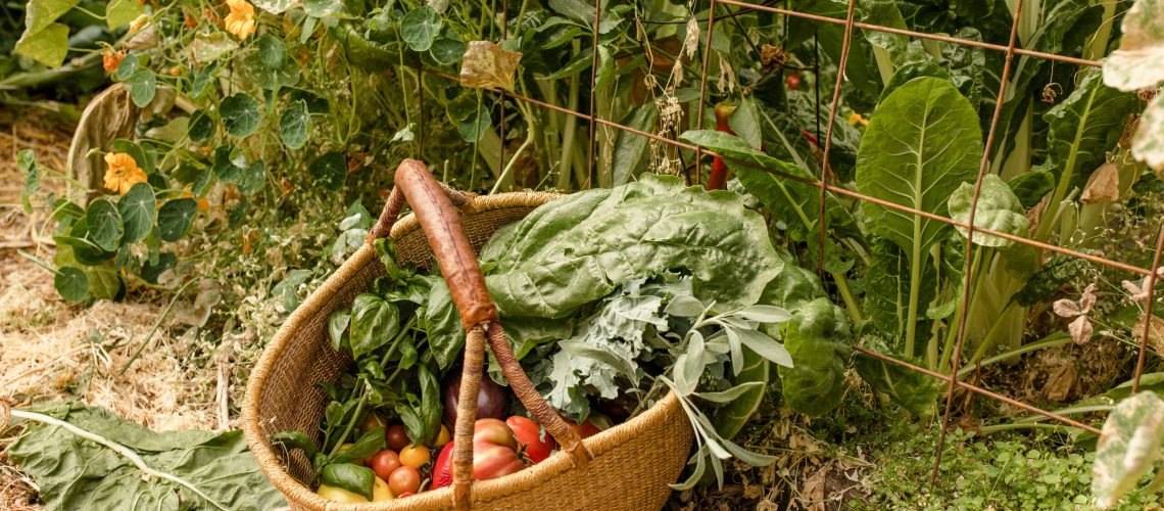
Question: Compare the red chili pepper near x=717, y=160 with the large green chard leaf near x=632, y=248: which one is closer to the camera?
Answer: large green chard leaf

Question: Going by depth from the camera, is pixel x=338, y=290 the nearer one relative to pixel x=90, y=157?
Answer: yes

Question: How far is pixel x=163, y=392 from me, looking through this camera? Measure in metres. Digits only.
Answer: 1.49

Question: How far is the red chili pepper near x=717, y=160 located from the large green chard leaf near x=632, y=248? Measure in metres. Digits only.
Answer: 0.25

Question: Looking at this photo, what's the depth of pixel x=131, y=380? Measure in metres. Digits only.
Answer: 1.52

Question: How far is pixel x=131, y=380 to pixel x=90, y=157? Measure in metres. Digits only.
Answer: 0.32

